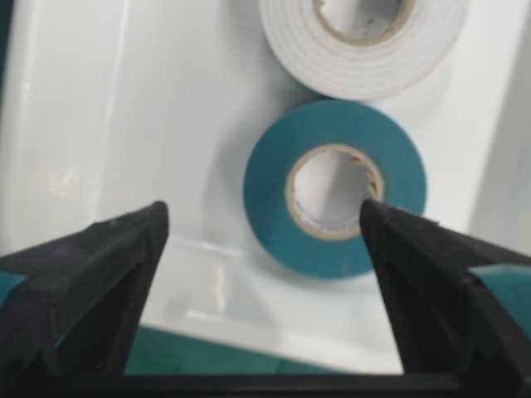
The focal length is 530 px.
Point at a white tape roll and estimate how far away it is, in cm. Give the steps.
Position in the image: (354, 50)
Opposite edges: (273, 50), (448, 50)
Size in pixels = 448 - 273 = 175 px
True size: about 6.4 cm
Distance = focal length * true size / size in pixels = 530 * 6.4 / 175 = 19.4 cm
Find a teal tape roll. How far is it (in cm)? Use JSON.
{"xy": [340, 123], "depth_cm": 20.2}
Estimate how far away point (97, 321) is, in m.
0.131
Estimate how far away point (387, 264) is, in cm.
14.5
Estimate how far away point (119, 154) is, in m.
0.230
